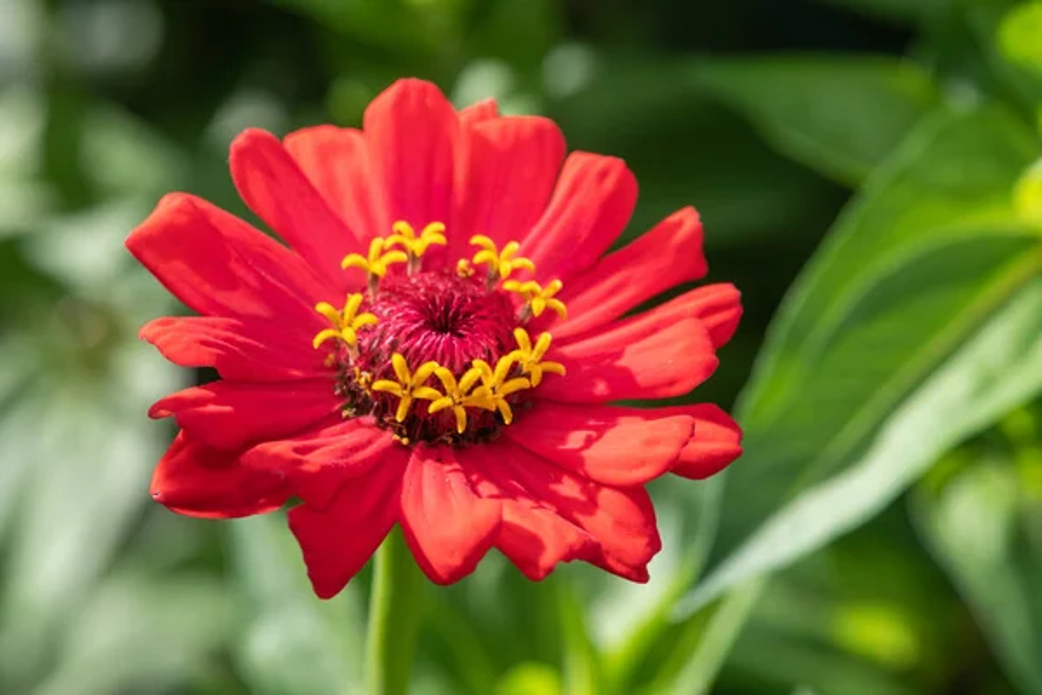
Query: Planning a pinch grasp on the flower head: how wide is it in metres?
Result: 0.065 meters
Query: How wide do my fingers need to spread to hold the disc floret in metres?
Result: 0.026 meters
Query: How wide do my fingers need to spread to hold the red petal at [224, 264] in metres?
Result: 0.010 meters
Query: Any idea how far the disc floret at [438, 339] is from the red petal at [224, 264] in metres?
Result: 0.024 meters
